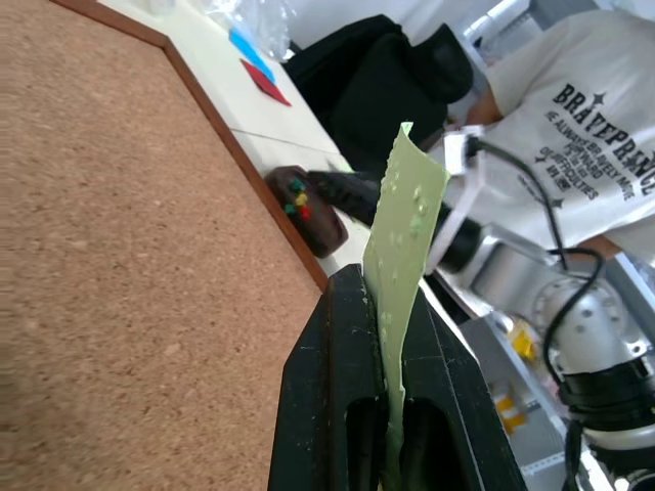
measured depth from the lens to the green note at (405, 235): 6.8 cm
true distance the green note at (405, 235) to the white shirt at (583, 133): 87.7 cm
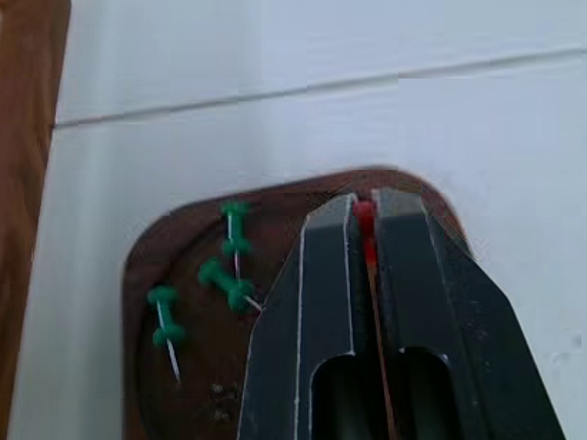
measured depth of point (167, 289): 16.0 cm
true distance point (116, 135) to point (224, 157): 3.8 cm
